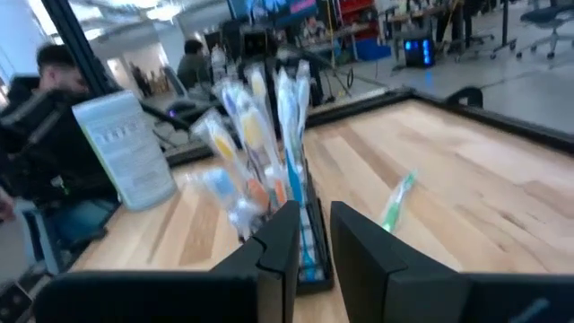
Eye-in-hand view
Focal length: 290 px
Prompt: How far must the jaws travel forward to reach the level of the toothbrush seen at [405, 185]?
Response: 10.7 in.

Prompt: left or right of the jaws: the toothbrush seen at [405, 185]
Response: Right.

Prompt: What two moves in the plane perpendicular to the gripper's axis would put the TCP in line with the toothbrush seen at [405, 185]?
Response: Right by 6.0 in, down by 4.5 in.

